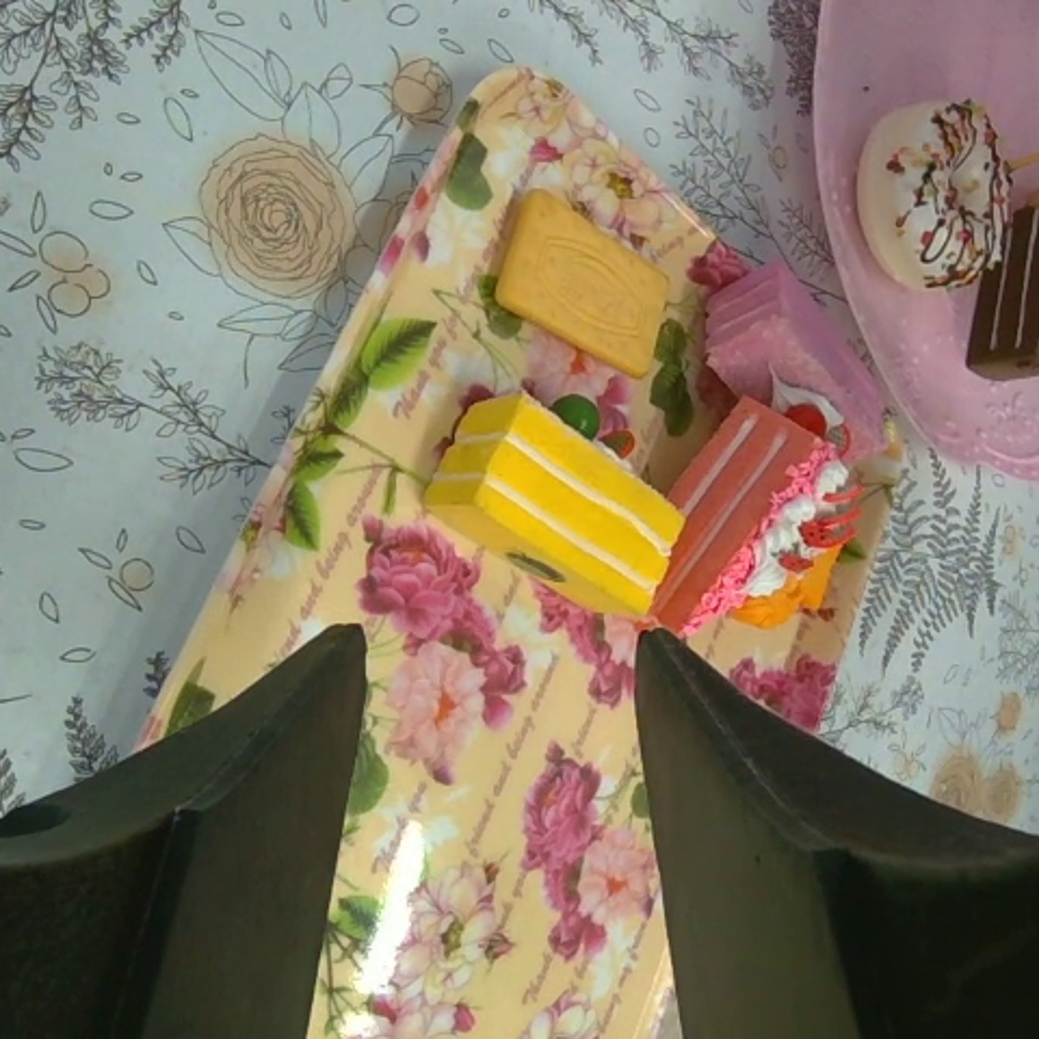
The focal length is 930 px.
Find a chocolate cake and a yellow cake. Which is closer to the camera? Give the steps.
Chocolate cake: pixel (1027, 286), depth ≈ 37.9 cm
Yellow cake: pixel (557, 503), depth ≈ 23.6 cm
Depths: 23.6 < 37.9
Closer: yellow cake
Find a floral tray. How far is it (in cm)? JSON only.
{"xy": [459, 866], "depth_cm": 25.6}
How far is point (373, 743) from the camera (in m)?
0.24
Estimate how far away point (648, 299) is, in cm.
27.8
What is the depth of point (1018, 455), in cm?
39.8
